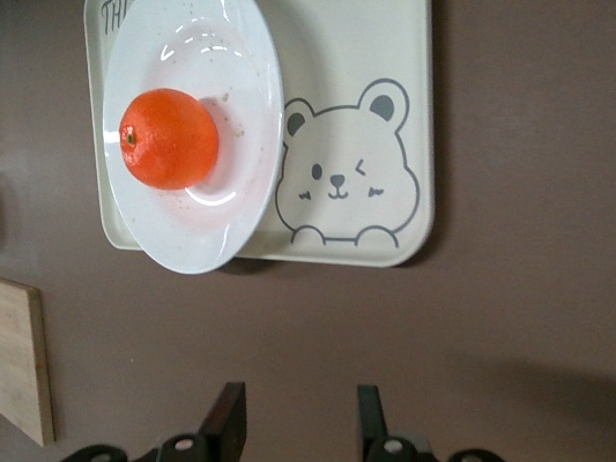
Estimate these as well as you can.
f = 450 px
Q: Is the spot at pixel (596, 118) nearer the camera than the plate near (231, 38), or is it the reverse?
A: The spot at pixel (596, 118).
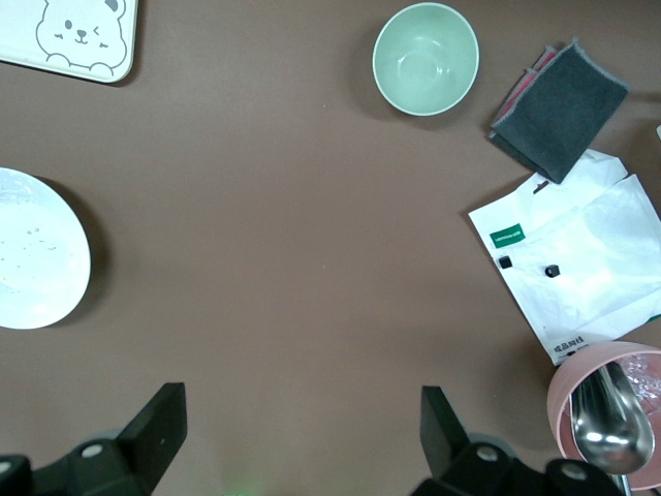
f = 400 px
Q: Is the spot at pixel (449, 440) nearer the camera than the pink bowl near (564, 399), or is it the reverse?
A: The spot at pixel (449, 440).
